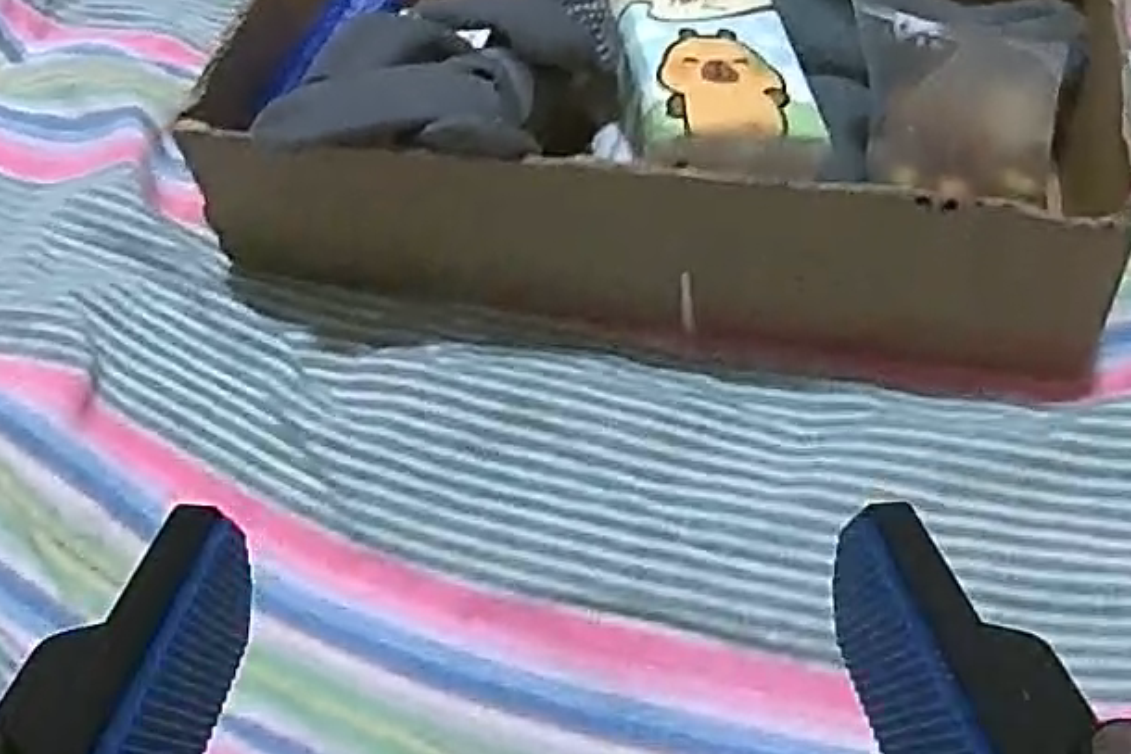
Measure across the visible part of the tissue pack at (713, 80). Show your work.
Actual size ≈ 4.8 cm
Opposite edges: (622, 85), (806, 75)
Apparent size = √((806 - 622)² + (85 - 75)²) = 184 px
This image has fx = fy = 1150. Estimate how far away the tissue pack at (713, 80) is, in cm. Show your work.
Depth = focal length · actual size / apparent size = 1150 · 4.8 / 184 = 30.0 cm
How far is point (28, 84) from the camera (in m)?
0.441
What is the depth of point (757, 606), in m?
0.257
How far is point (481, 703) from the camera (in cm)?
25.9
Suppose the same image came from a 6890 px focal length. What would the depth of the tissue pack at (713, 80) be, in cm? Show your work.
Depth = focal length · actual size / apparent size = 6890 · 4.8 / 184 = 179.7 cm
